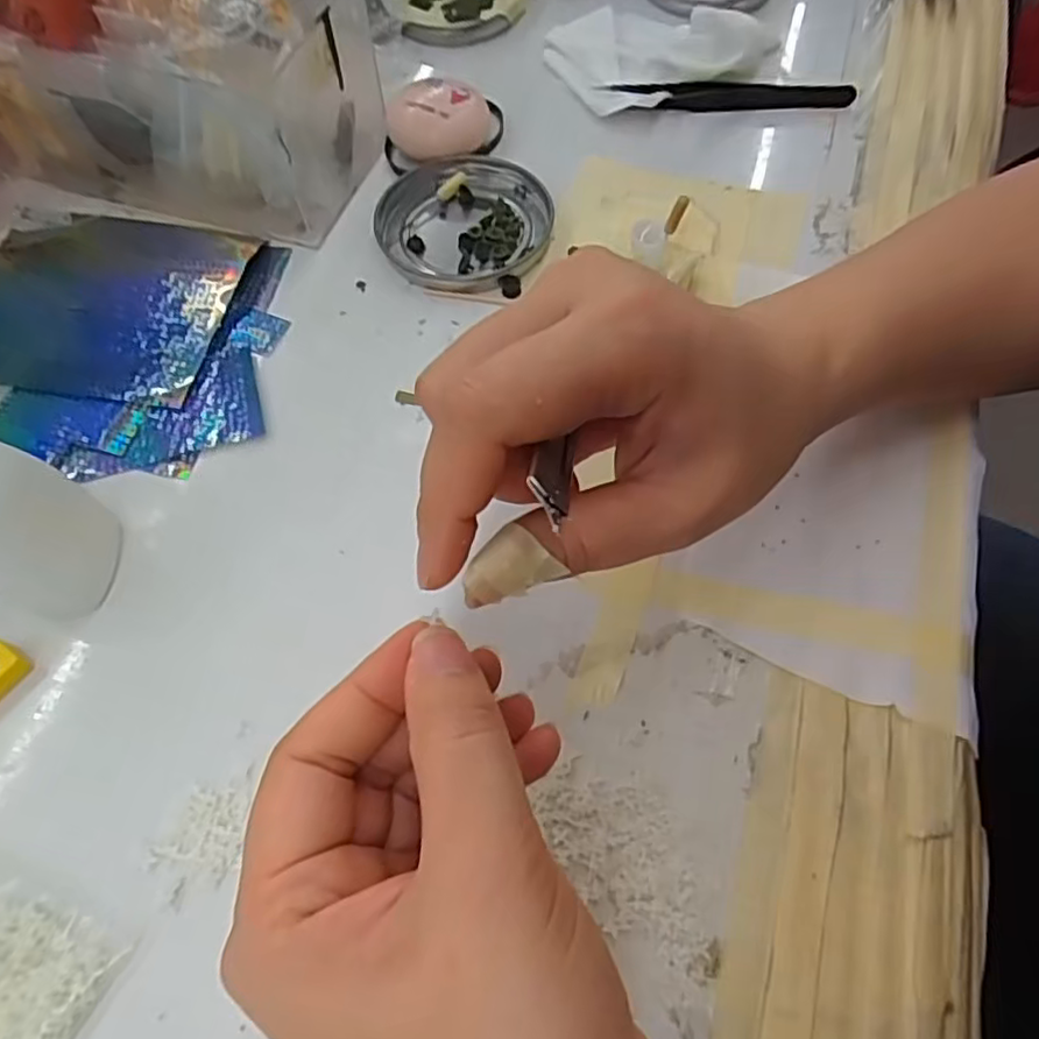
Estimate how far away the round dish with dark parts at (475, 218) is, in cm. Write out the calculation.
Edge pixels: (373, 226), (554, 226)
Physical size across the line of sight ≈ 8.3 cm
Apparent size = 554 - 373 = 181 px
Focal length ≈ 730 px
Distance = focal length × physical size / apparent size = 730 × 8.3 / 181 = 33.5 cm
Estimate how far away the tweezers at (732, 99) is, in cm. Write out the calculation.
Edge pixels: (610, 90), (857, 91)
Physical size across the line of sight ≈ 12.5 cm
Apparent size = √((857 - 610)² + (91 - 90)²) = 247 px
Distance = focal length × physical size / apparent size = 730 × 12.5 / 247 = 36.9 cm
